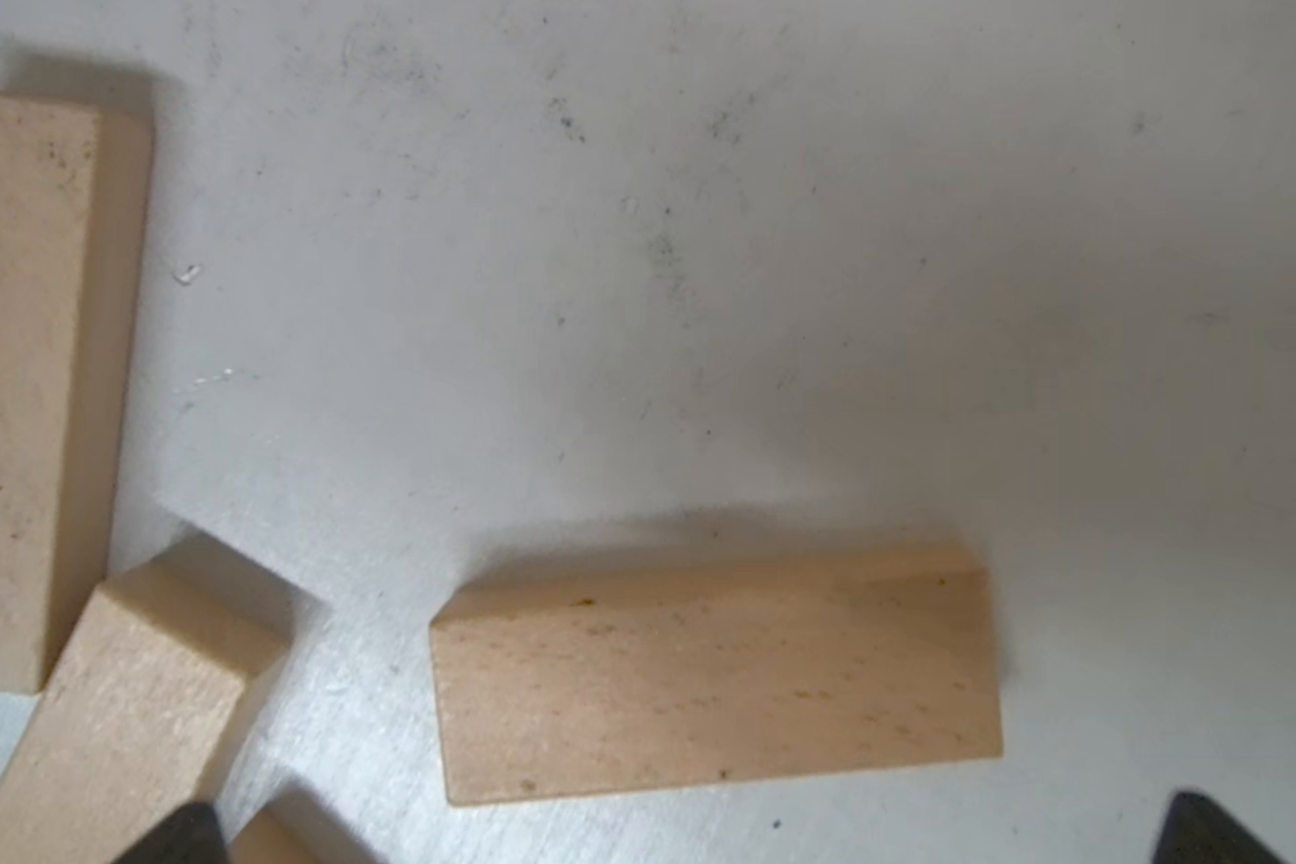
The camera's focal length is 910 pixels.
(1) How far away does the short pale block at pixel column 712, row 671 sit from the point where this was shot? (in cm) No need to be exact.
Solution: 15 centimetres or so.
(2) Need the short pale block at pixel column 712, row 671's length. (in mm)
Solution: I'd guess 94 millimetres.
